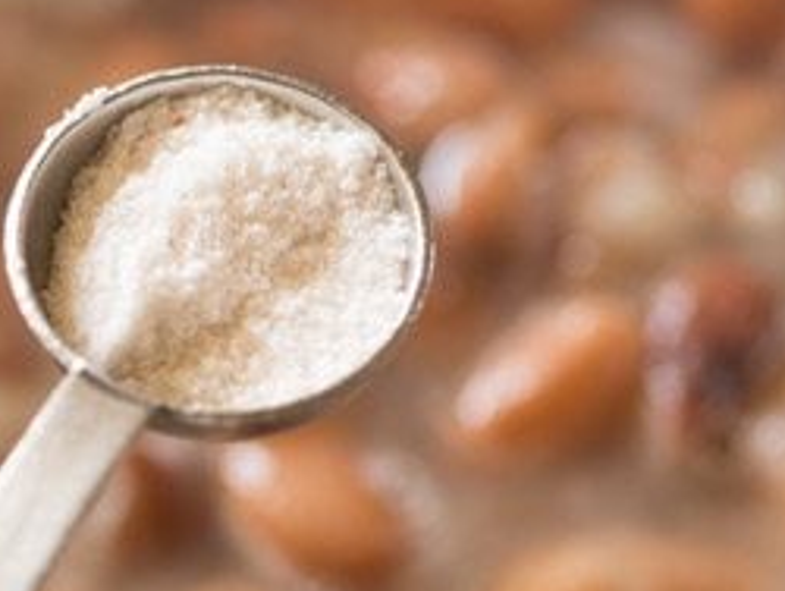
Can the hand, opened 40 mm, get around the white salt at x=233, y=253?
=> Yes
